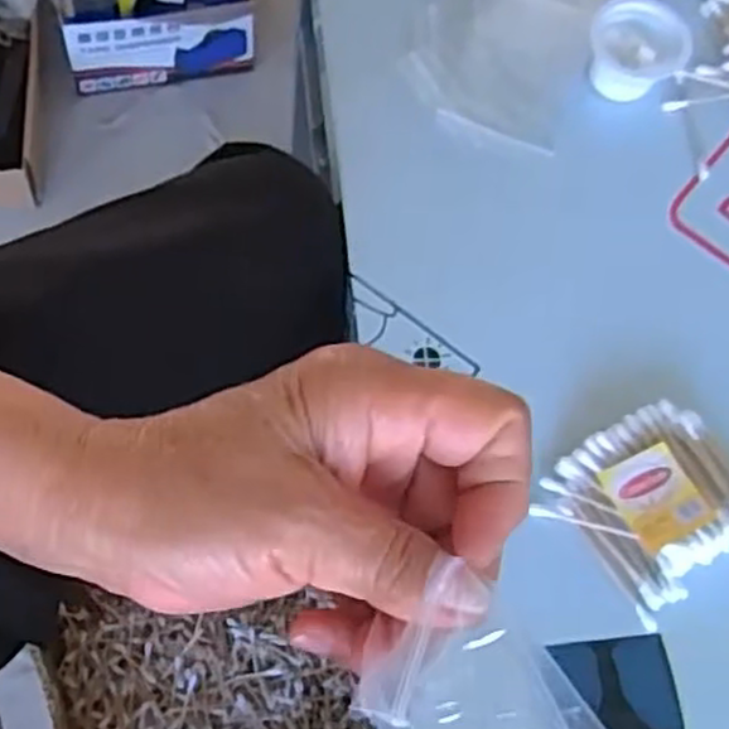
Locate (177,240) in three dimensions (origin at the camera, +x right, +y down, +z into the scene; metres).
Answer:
(-0.089, -0.057, 0.439)

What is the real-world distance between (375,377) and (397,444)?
1.8 centimetres

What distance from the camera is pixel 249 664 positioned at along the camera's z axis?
753 mm

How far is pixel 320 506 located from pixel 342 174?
37.1cm

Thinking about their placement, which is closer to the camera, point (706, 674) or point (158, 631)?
point (706, 674)

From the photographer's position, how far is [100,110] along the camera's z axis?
110.3 centimetres

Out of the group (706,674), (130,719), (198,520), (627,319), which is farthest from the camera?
(130,719)

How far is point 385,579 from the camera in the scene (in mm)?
224

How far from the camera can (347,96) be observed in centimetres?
56.1

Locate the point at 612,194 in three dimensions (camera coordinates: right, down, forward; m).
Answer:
(0.133, -0.089, 0.538)

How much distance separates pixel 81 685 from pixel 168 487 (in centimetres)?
59.2

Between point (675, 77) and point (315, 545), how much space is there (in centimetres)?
43.6

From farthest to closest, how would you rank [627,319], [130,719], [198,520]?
1. [130,719]
2. [627,319]
3. [198,520]

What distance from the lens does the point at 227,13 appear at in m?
1.056

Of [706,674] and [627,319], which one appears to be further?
[627,319]

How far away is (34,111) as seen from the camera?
0.997 m

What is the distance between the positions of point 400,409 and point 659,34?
1.302 feet

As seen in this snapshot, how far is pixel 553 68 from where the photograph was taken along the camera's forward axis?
56.3 cm

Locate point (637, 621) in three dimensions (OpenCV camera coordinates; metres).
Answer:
(0.126, 0.120, 0.430)

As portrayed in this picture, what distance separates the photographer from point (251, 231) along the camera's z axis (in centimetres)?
44.9

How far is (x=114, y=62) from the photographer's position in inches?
42.04

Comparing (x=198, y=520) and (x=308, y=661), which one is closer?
(x=198, y=520)

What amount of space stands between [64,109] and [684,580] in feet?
2.983
